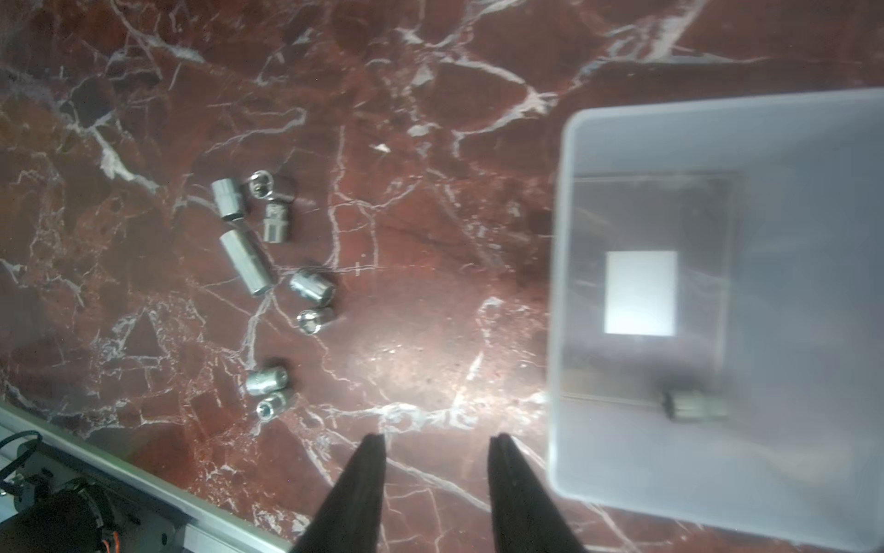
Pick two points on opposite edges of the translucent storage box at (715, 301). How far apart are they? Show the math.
Real size ≈ 14.6 cm
Edges: (715, 100), (715, 525)
Size in pixels = 525 − 100 = 425 px
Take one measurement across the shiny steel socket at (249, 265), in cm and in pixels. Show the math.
Real size ≈ 5.0 cm
Edges: (228, 231), (265, 292)
Size in pixels = √((265 − 228)² + (292 − 231)²) = 71 px
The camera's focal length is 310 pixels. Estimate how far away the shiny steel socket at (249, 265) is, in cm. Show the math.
Depth = focal length × real size ÷ size in pixels = 310 × 5.0 ÷ 71 = 21.8 cm
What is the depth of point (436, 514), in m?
0.22
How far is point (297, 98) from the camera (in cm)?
22.4
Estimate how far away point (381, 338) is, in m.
0.22
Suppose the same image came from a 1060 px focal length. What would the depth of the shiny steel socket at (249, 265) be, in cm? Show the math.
Depth = focal length × real size ÷ size in pixels = 1060 × 5.0 ÷ 71 = 74.6 cm
